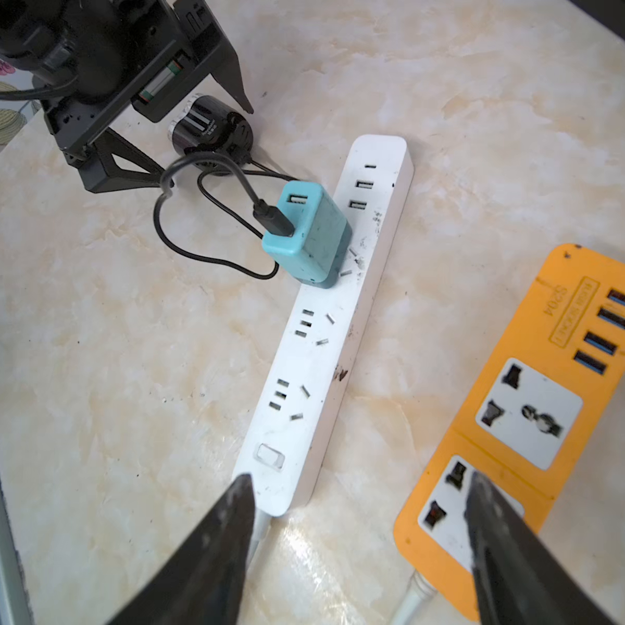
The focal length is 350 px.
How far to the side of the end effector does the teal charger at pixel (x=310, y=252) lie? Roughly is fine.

left by 3 centimeters

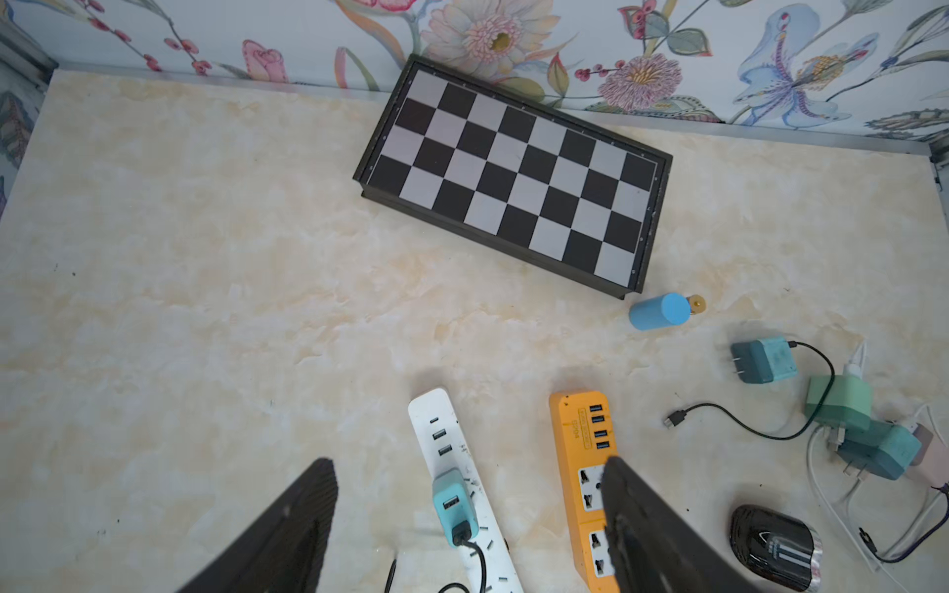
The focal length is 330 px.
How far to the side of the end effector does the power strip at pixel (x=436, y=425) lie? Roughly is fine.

left by 3 centimeters

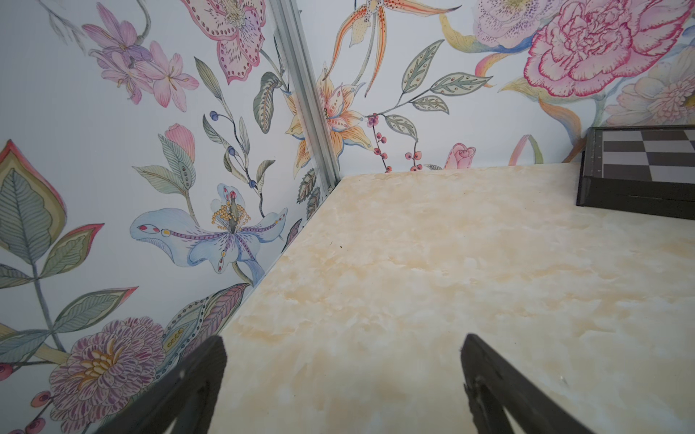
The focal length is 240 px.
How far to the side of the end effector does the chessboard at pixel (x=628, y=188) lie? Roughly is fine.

right by 31 centimeters

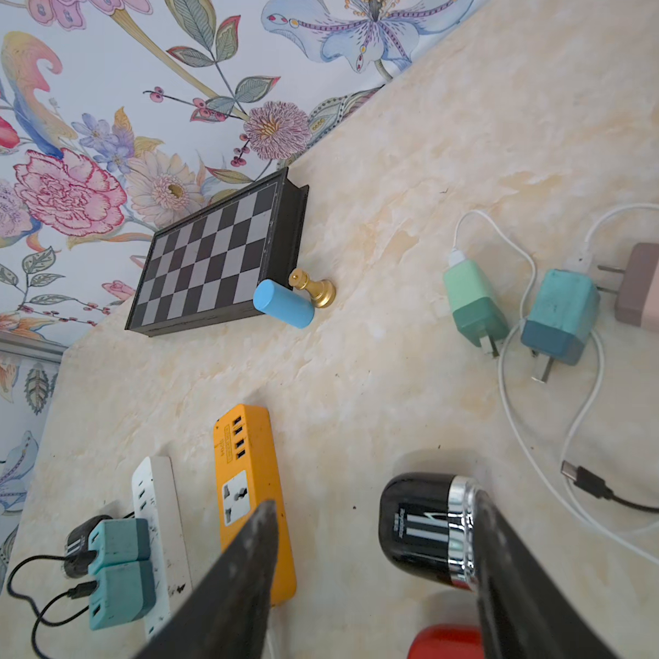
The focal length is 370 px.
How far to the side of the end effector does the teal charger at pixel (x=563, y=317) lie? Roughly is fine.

right by 11 centimeters

